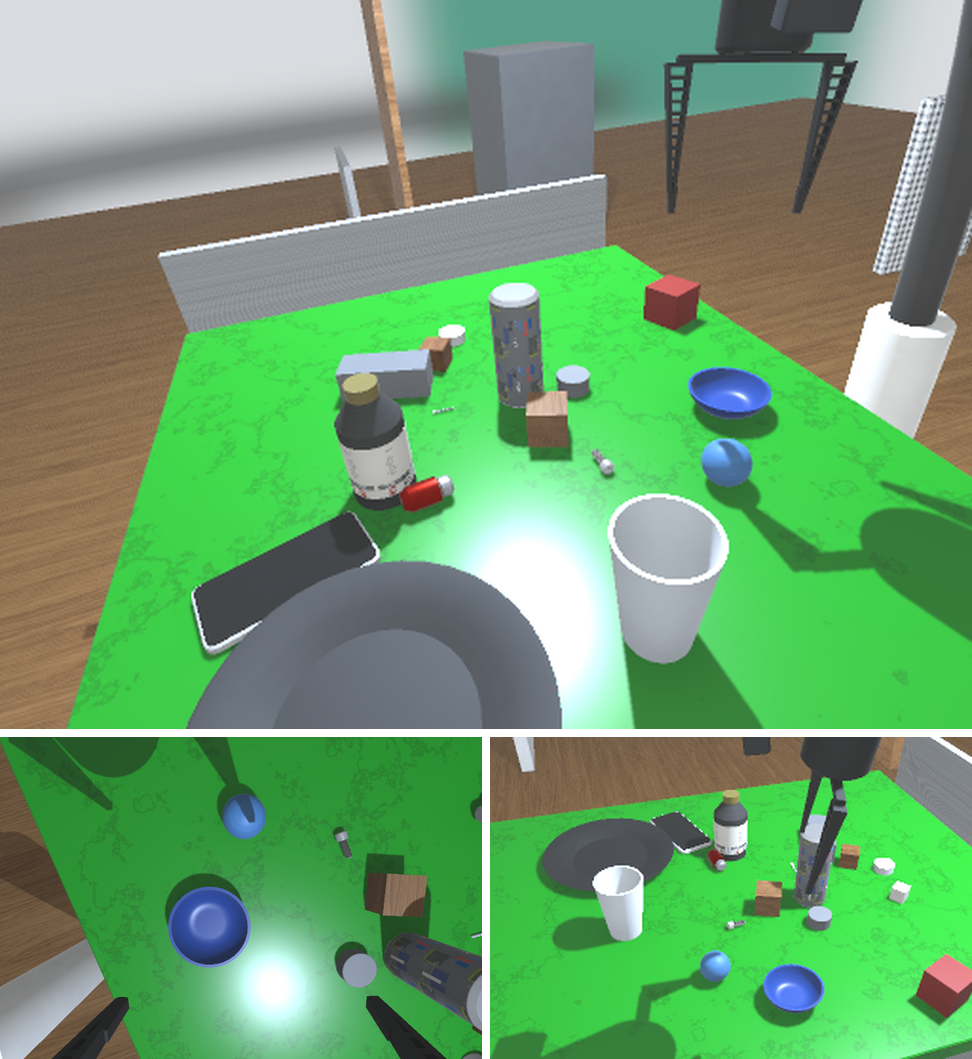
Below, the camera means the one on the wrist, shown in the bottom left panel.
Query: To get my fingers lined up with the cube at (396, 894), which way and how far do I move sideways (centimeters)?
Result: 14.7 cm right
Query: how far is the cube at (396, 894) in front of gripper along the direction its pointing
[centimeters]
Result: 18.9 cm
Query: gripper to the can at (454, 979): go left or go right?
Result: right
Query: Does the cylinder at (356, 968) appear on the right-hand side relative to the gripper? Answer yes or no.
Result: yes
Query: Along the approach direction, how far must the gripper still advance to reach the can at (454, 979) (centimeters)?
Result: 11.1 cm
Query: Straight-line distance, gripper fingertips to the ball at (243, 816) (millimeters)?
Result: 201 mm
